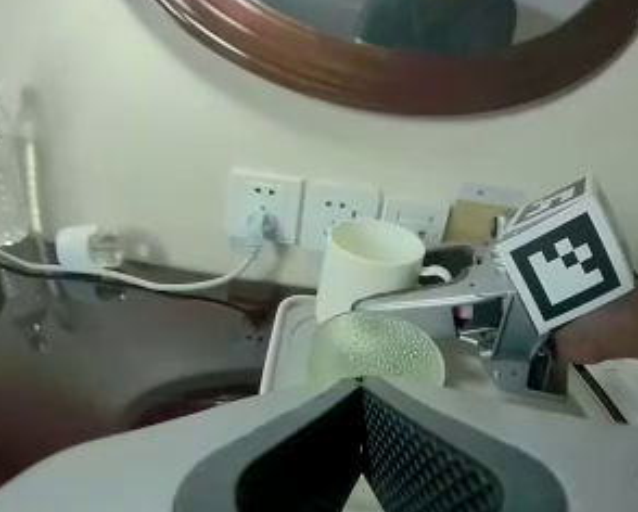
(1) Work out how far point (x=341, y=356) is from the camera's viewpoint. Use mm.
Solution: Looks like 186 mm.
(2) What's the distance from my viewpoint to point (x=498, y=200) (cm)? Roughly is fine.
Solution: The camera is 39 cm from point (x=498, y=200).
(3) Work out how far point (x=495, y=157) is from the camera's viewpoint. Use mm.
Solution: That's 367 mm.
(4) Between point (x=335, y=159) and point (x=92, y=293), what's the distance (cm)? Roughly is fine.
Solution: About 33 cm apart.
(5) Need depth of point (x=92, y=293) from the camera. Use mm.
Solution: Looks like 359 mm.
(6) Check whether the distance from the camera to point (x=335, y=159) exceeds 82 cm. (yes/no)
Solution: No.
